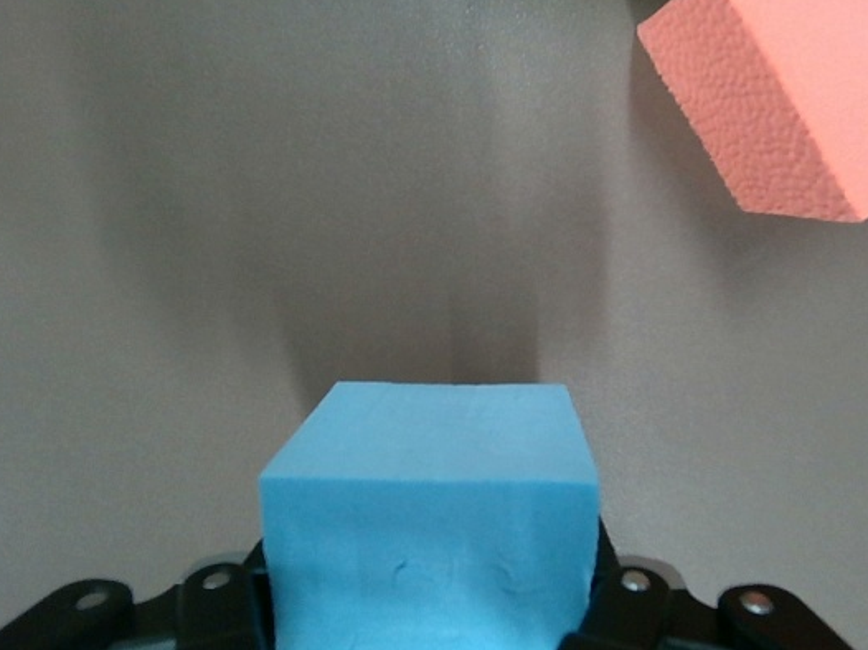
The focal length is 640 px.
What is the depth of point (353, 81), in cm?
17.8
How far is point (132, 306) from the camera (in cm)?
18.8
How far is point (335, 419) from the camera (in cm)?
13.5
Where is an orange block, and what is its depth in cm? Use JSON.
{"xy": [832, 58], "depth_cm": 12.3}
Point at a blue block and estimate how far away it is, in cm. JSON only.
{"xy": [433, 508], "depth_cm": 10.7}
